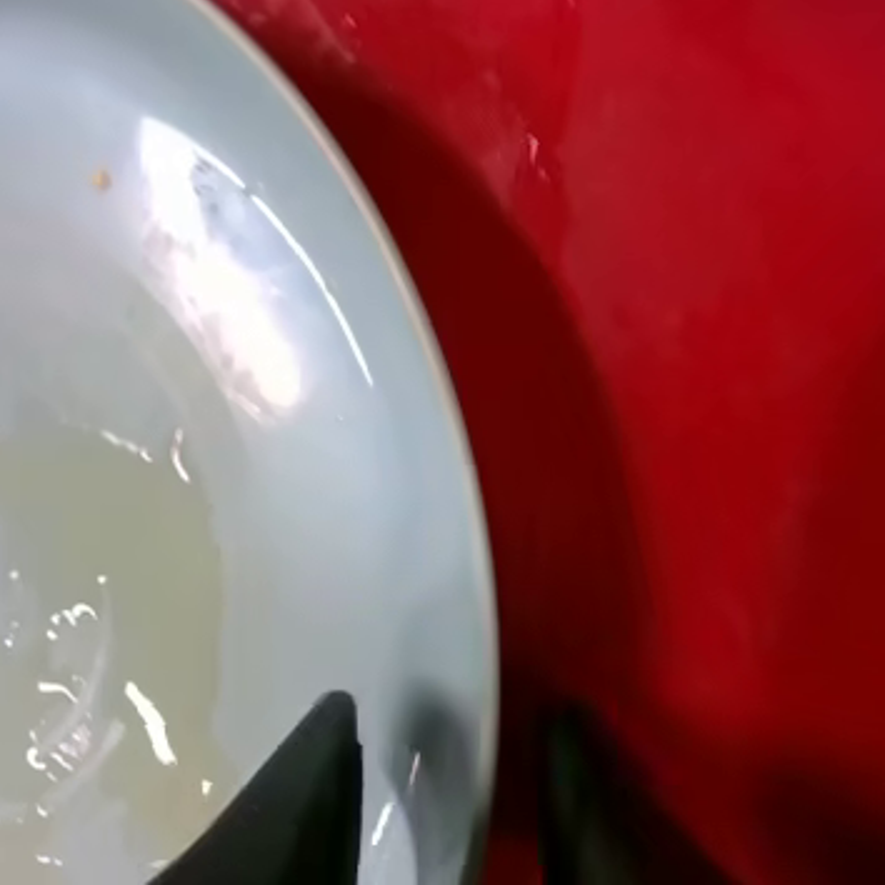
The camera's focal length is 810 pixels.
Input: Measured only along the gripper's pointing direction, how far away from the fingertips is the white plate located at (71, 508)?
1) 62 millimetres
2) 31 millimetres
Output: 2
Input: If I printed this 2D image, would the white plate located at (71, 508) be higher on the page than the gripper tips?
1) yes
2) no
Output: 1
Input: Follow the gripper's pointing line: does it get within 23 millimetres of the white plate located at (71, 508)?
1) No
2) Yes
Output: 1
